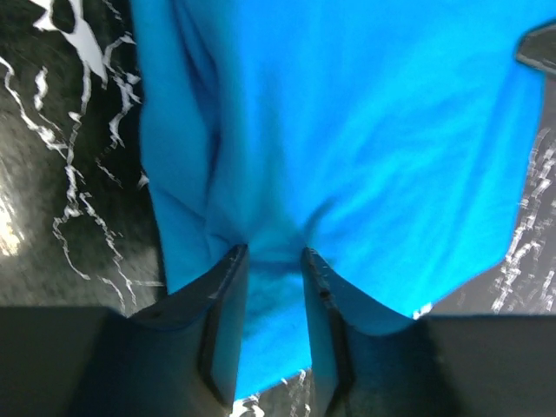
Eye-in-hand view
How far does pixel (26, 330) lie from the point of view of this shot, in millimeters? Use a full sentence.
Pixel (26, 330) lies at roughly 33mm from the camera.
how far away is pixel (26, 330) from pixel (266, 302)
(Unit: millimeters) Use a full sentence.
The real-world distance between pixel (266, 302) and pixel (26, 330) is approximately 128mm.
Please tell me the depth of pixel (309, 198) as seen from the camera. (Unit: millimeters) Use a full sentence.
Measured from the camera, pixel (309, 198) is 146mm away.
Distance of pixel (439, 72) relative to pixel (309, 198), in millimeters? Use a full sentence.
Pixel (439, 72) lies at a distance from pixel (309, 198) of about 90mm.
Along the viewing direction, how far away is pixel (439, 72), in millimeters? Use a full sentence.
The camera is separated from pixel (439, 72) by 162mm.
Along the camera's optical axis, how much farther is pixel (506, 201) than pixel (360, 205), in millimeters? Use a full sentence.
With pixel (360, 205) set to zero depth, pixel (506, 201) sits at 50mm.
